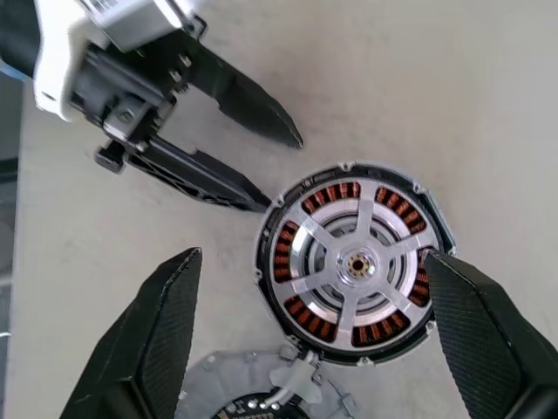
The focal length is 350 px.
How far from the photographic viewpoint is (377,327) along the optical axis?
0.134m

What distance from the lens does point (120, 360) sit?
6.2 centimetres

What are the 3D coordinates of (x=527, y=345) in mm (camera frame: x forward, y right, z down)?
(64, 48, 26)

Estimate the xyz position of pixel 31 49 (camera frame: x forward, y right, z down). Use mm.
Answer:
(135, -96, -63)

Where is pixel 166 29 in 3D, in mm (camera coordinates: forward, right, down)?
(121, -38, -63)

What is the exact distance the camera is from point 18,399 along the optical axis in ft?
0.583

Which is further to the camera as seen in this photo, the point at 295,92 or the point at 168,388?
the point at 295,92

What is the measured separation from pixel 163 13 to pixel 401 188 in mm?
109

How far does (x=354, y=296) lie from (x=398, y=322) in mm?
19

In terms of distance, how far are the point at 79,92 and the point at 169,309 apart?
0.386ft

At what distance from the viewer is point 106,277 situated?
192mm

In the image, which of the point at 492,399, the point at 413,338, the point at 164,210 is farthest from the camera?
the point at 164,210

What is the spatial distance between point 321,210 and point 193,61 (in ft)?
0.316

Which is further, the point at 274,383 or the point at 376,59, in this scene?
the point at 376,59

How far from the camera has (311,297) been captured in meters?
0.139

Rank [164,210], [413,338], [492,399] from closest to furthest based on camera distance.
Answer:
[492,399], [413,338], [164,210]

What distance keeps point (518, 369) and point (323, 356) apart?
0.270 ft

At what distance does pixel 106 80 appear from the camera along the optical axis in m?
0.143

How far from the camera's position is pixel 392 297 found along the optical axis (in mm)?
134

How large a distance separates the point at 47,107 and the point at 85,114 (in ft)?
0.051

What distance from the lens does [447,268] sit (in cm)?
9.0

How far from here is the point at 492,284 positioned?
0.078 meters
